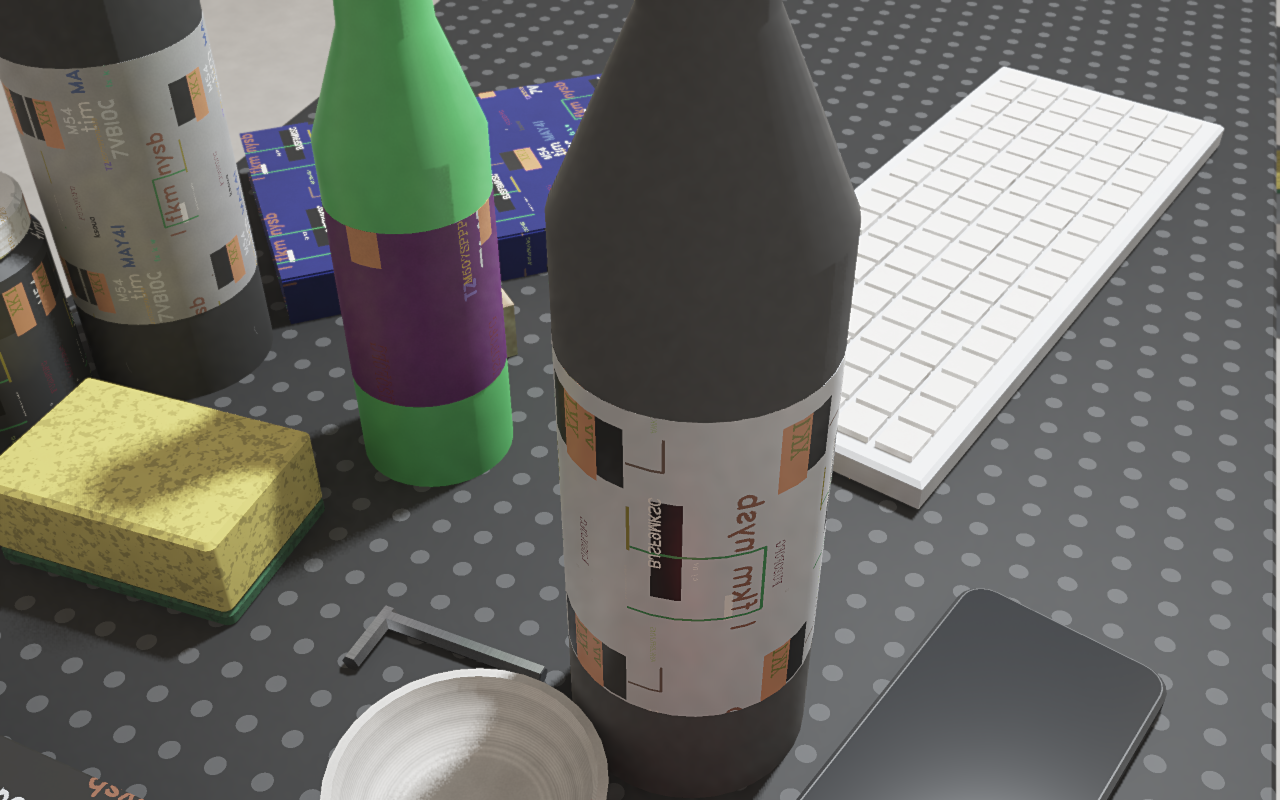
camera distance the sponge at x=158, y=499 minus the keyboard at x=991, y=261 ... -15.5 centimeters.
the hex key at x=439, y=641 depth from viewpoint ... 44.8 centimeters.
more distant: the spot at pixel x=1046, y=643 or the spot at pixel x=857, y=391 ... The spot at pixel x=857, y=391.
